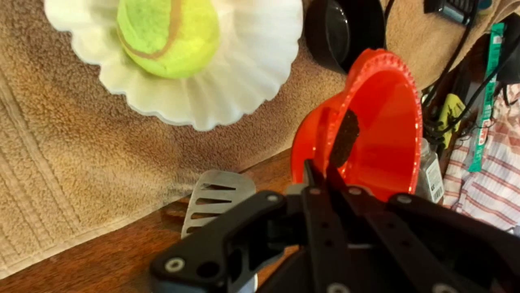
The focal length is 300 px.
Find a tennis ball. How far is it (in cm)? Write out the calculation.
Location: (168, 33)
Edge pixels: (120, 39), (219, 39)
Size in pixels = 219 - 120 = 99 px
Physical size ~ 6.2 cm
Depth = focal length * physical size / size in pixels = 300 * 6.2 / 99 = 18.8 cm
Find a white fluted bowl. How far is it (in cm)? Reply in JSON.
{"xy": [203, 101], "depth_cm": 22.2}
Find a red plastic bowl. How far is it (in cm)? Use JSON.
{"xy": [380, 168], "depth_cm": 22.9}
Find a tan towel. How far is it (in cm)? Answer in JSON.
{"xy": [98, 164], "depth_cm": 21.8}
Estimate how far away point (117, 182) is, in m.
0.229
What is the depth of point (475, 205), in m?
0.565
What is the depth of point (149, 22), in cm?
17.2
